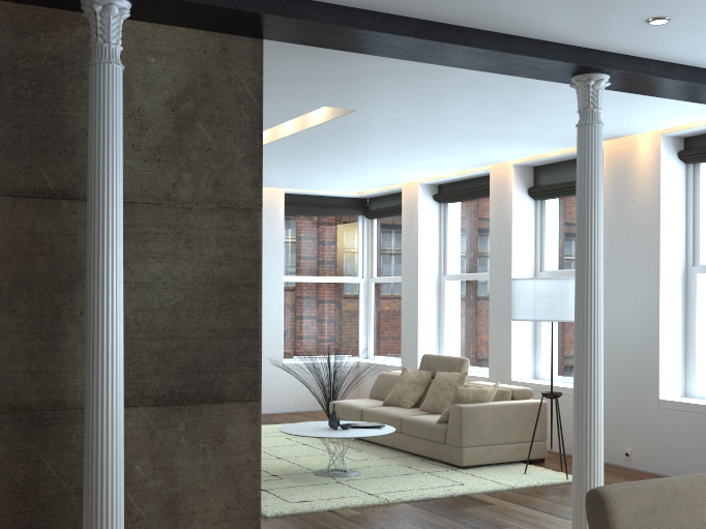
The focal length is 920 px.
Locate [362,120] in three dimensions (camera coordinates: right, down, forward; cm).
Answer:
(8, -117, 755)

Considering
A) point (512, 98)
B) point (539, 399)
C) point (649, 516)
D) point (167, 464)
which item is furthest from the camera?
point (539, 399)

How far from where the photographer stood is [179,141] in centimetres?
464

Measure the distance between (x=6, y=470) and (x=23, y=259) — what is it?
0.98m

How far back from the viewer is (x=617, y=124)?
304 inches

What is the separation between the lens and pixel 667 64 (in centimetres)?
571

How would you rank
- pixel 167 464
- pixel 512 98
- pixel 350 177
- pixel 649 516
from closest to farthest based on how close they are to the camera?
pixel 649 516, pixel 167 464, pixel 512 98, pixel 350 177

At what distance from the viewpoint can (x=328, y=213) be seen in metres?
12.9

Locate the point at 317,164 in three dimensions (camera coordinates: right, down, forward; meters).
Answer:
(-0.39, -1.08, 9.95)

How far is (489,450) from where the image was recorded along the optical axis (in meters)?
8.31

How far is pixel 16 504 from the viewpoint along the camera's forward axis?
419 centimetres

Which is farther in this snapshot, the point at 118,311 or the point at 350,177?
the point at 350,177

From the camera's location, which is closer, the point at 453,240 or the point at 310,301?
the point at 453,240

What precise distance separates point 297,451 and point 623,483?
6.36m

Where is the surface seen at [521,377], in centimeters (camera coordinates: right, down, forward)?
(182, 122, 996)

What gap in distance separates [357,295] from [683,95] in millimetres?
7546

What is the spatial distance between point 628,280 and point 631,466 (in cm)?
170

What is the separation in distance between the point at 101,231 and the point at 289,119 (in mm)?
3574

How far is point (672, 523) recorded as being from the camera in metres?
2.94

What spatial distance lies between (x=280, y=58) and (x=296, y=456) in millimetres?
4440

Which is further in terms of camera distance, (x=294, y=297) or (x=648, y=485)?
(x=294, y=297)

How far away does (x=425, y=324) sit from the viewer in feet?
38.0

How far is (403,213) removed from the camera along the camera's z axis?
1190cm
